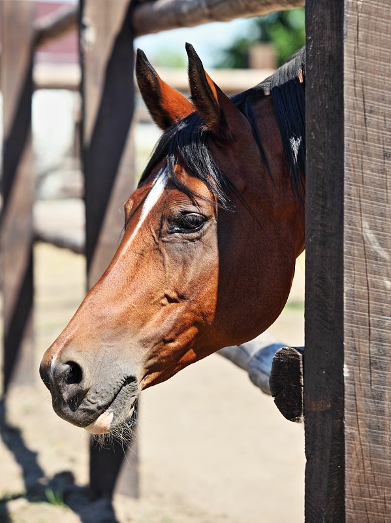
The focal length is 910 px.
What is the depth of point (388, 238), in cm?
119.8
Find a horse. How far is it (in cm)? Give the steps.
Location: (191, 242)
Edges: (89, 431), (298, 51)
Size in the image = √((298 − 89)² + (431 − 51)²) = 434 px
Real size ≈ 72.0 cm
Depth = focal length × real size ÷ size in the image = 910 × 72.0 ÷ 434 = 151.0 cm
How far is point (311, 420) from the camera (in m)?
1.24
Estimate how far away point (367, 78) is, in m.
1.19
